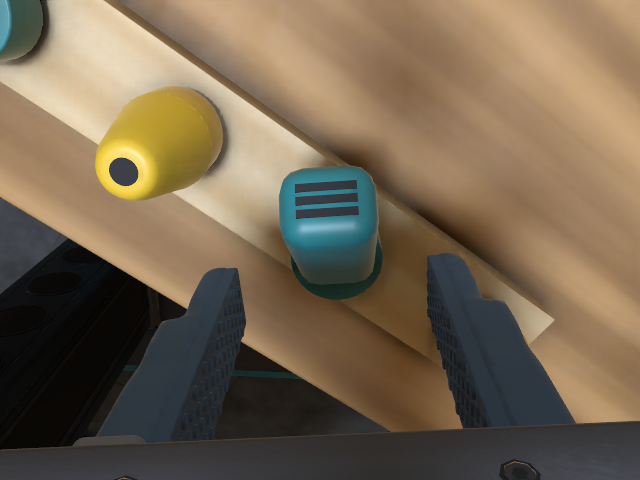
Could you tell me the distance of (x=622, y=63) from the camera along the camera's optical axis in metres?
0.22

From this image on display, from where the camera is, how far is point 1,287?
1.19 m

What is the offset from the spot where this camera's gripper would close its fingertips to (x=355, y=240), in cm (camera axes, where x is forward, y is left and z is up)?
(-0.8, -0.6, 1.5)

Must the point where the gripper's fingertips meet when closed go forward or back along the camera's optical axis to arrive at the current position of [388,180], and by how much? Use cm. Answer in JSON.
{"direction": "forward", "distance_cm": 8.1}

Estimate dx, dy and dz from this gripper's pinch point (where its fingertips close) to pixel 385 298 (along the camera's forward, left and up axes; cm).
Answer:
(8.7, -2.6, -1.2)

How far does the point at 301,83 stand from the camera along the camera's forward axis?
9.02 inches

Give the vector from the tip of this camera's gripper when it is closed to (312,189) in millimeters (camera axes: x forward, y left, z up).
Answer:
(-7, 6, 30)

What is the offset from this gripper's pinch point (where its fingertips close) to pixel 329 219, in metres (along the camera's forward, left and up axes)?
(-0.009, 0.001, 0.021)

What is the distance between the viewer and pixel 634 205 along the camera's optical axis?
245 mm

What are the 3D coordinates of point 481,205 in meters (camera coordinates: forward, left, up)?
(0.248, -0.075, 0.016)

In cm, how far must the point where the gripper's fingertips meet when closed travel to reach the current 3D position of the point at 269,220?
8.2

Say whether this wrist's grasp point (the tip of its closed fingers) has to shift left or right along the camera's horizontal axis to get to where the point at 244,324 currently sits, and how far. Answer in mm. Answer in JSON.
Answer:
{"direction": "left", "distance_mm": 27}

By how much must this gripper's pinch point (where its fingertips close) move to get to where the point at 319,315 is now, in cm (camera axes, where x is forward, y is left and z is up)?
(11.0, 0.4, -2.3)

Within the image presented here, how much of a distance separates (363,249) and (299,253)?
0.02 metres

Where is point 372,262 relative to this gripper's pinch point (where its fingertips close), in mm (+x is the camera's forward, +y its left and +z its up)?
(31, -15, 7)

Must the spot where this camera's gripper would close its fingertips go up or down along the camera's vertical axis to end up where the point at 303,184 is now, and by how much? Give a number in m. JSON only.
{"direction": "up", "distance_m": 0.031}

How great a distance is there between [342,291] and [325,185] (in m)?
0.07

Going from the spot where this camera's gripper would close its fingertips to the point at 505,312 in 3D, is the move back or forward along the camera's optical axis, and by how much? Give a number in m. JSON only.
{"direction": "back", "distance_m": 0.040}

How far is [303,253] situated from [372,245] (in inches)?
0.87

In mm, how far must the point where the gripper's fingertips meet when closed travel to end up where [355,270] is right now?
28
